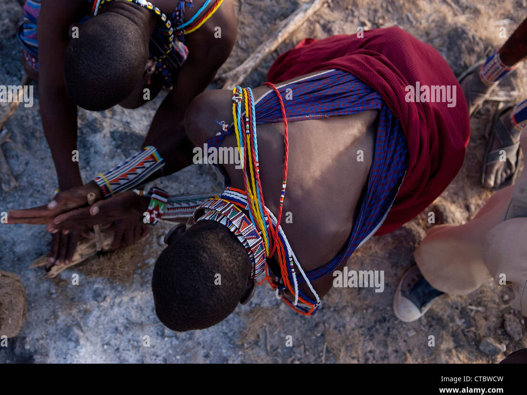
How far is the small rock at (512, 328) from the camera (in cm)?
254.3
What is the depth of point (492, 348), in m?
2.511
